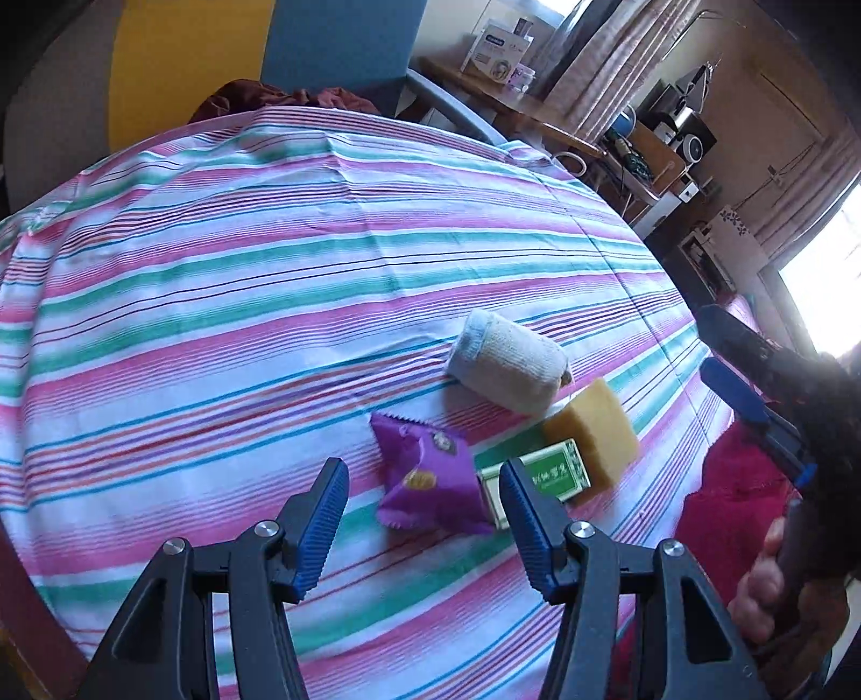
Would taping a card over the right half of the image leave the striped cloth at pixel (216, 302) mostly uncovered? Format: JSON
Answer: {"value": "yes"}
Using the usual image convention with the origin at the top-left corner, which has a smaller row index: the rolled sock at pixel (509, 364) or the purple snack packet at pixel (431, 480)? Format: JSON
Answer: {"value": "the rolled sock"}
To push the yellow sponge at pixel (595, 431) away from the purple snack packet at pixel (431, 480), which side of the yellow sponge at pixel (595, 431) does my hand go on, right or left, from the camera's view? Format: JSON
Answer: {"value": "left"}
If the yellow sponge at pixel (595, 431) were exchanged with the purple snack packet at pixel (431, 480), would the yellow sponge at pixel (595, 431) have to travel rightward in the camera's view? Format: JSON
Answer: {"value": "no"}
